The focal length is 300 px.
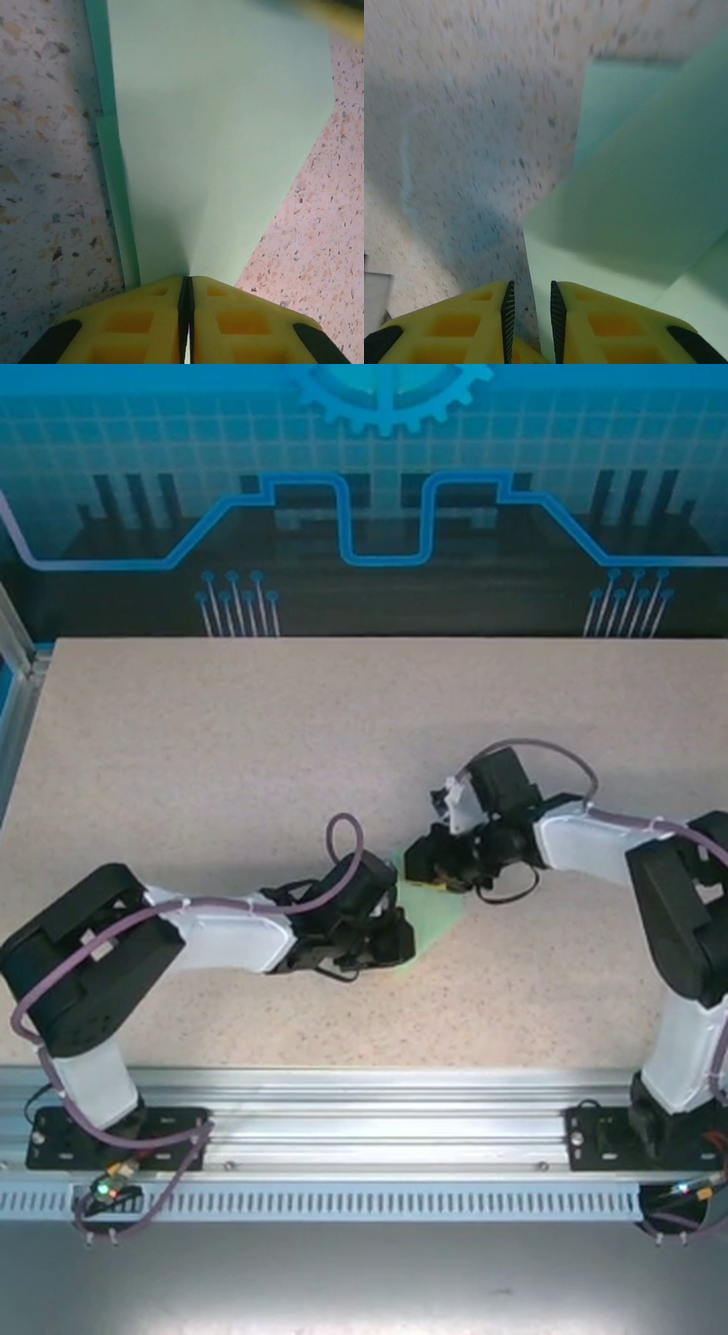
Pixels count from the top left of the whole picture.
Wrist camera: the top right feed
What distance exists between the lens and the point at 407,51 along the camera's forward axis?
0.644ft

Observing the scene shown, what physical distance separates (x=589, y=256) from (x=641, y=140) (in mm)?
47

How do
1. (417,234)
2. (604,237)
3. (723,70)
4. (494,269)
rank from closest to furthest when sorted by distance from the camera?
(723,70) → (604,237) → (494,269) → (417,234)

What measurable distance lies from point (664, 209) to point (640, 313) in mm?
37

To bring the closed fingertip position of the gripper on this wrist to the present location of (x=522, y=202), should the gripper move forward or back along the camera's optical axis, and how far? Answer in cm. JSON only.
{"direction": "forward", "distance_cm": 5.4}

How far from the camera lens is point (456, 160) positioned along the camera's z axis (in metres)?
0.18

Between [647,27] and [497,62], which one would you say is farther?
[497,62]

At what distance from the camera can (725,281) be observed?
0.09 m

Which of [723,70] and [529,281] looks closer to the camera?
[723,70]

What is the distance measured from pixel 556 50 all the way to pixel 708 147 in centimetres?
6.7

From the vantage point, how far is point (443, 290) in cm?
23.0

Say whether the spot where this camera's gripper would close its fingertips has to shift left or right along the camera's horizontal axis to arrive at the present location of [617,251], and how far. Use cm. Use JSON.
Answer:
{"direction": "right", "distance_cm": 2.9}

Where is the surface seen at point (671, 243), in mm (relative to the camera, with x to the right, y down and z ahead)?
(40, 20, 96)

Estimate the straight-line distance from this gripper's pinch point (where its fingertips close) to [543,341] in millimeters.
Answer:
77

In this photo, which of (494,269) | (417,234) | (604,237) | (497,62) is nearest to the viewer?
(604,237)

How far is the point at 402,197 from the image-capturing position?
24.9 cm

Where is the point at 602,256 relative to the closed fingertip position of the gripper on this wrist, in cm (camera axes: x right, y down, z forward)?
(2.5, -0.8, 1.8)

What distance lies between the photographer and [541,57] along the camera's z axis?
122mm

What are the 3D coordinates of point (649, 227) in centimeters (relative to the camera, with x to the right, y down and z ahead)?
(3.3, 1.5, 9.8)

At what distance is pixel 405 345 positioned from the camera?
5.4cm

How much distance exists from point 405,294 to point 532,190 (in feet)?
0.77

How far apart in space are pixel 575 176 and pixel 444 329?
67 mm

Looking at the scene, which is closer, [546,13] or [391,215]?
[546,13]

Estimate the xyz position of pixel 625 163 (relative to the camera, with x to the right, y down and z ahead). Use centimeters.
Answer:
(2.6, -0.6, 9.8)

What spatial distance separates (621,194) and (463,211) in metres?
0.12

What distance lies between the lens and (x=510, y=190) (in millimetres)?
151

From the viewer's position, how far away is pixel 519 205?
148mm
